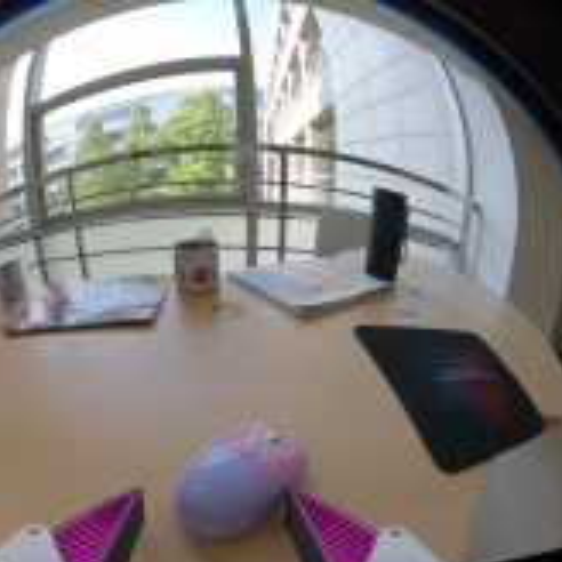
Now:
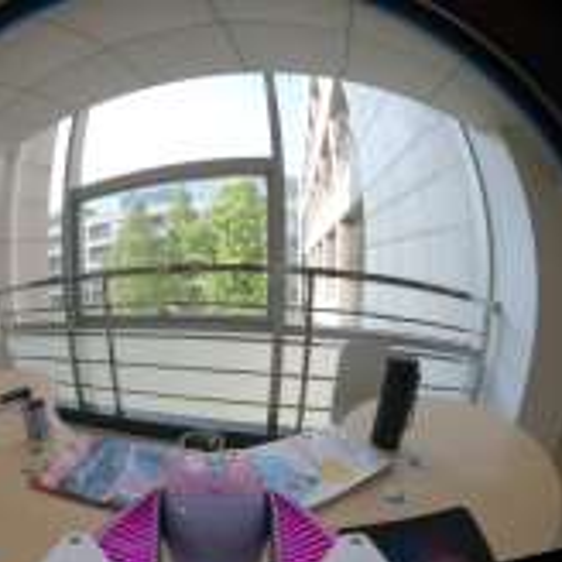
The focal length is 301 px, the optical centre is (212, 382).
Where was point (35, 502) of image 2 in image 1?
[11, 347]
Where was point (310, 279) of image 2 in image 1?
[283, 156]
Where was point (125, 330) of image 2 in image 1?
[92, 222]
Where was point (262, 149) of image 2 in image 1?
[230, 48]
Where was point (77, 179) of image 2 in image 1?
[37, 97]
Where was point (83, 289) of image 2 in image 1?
[47, 191]
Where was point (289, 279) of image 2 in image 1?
[262, 156]
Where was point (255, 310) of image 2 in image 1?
[226, 189]
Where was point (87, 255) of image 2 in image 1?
[49, 159]
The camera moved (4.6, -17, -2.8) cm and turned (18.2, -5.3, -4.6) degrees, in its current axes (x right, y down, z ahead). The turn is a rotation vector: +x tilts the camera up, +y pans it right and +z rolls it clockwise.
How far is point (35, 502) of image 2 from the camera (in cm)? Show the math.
Match in image 1: (11, 347)
Lens distortion: too large to triangulate
Depth ≈ 44.8 cm
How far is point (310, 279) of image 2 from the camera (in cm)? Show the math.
Match in image 1: (283, 156)
Lens distortion: too large to triangulate
Depth ≈ 152.5 cm
